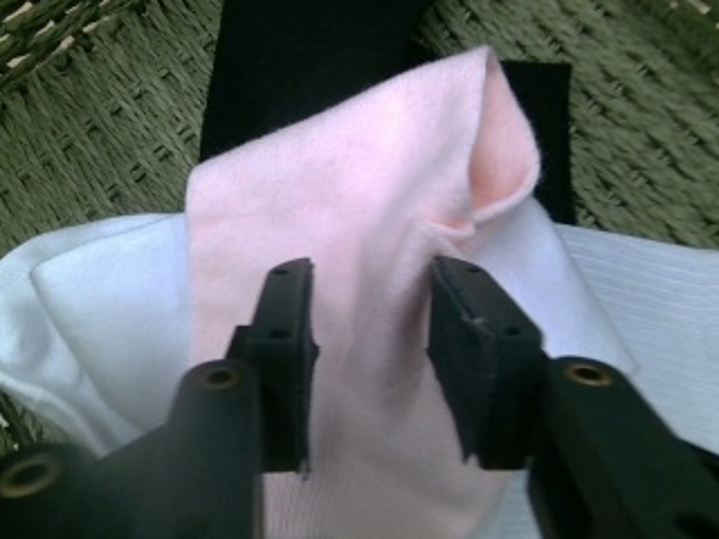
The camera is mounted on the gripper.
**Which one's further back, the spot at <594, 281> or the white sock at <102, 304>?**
the spot at <594, 281>

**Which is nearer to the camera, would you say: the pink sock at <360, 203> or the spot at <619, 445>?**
Closer: the spot at <619, 445>

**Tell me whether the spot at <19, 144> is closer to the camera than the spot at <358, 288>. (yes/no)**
No

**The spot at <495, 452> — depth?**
That's 3.0 inches.

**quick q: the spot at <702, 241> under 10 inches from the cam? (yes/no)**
Yes

